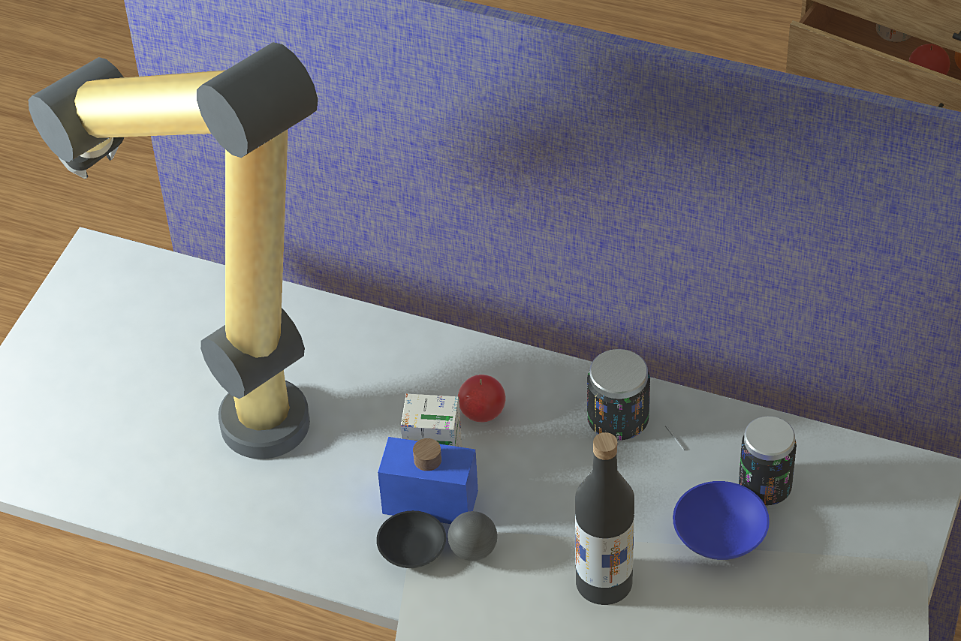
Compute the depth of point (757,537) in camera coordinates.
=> 3.13 m
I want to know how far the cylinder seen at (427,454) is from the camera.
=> 3.12 m
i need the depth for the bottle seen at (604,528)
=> 2.96 m
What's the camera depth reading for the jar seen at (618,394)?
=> 3.19 m
